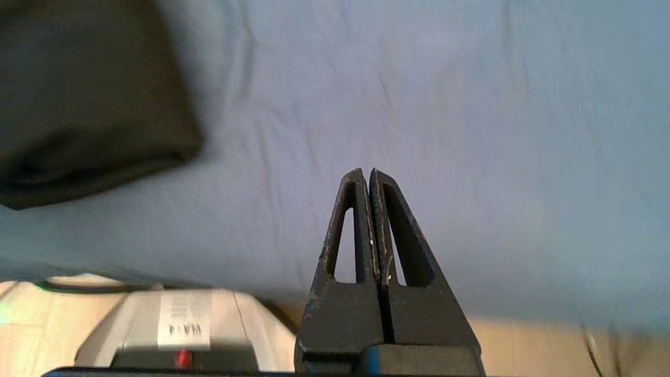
Could you work out the distance between the spot at (126, 58) and the hoodie at pixel (88, 94)? Report lengths in centimetres.
Answer: 5.3 centimeters
Could you work out the distance between the spot at (126, 34) and the spot at (95, 88)? Report lengths in centimetres.
Answer: 6.7 centimeters
Could you work out the distance between the spot at (46, 151) and the spot at (87, 120)? Report lengths in centimetres.
Answer: 5.1 centimeters
